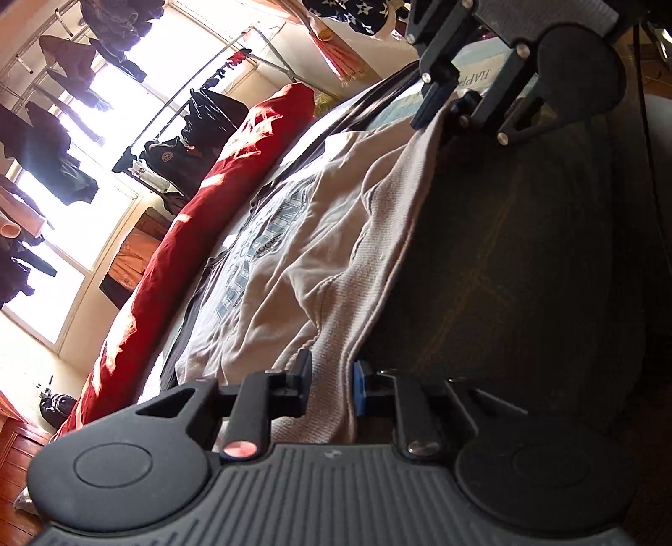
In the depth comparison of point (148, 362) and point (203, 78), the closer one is point (148, 362).
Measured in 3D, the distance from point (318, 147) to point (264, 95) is 251 cm.
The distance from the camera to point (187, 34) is 199 cm.
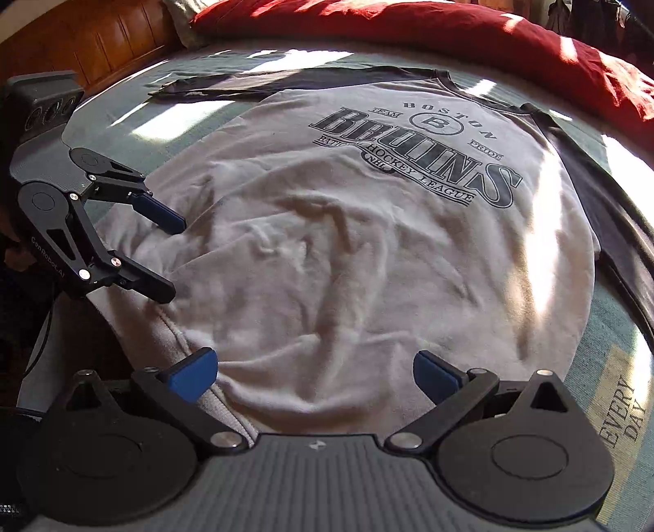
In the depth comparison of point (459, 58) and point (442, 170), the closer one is point (442, 170).
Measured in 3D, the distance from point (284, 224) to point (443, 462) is 21 cm.
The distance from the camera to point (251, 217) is 24 cm.
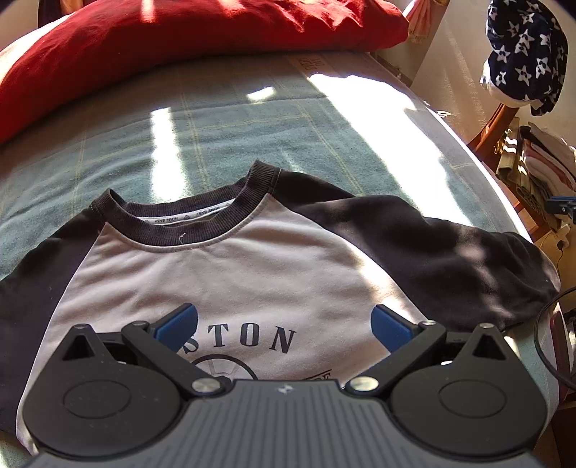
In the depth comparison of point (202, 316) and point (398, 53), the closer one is point (202, 316).
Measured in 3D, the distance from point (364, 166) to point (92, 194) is 32 cm.
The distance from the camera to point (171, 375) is 6 cm.
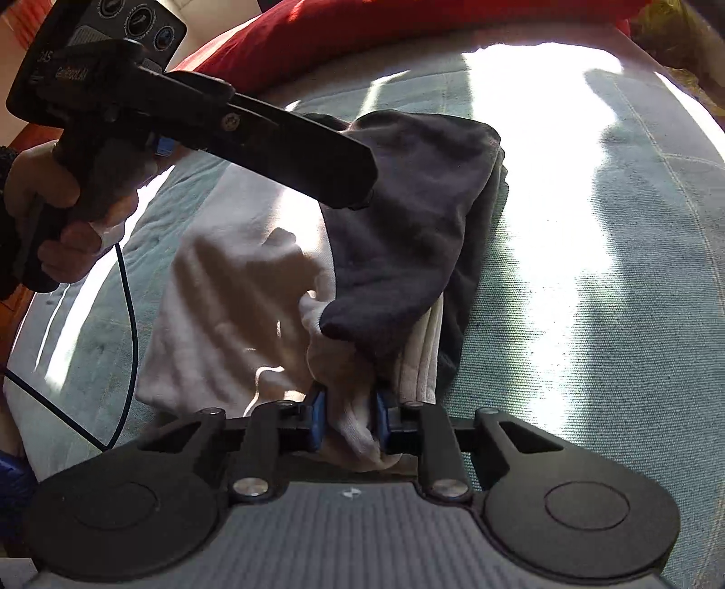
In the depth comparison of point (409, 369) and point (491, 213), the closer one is point (409, 369).
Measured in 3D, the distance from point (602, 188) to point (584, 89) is 15 cm.
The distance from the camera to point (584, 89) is 21 cm.
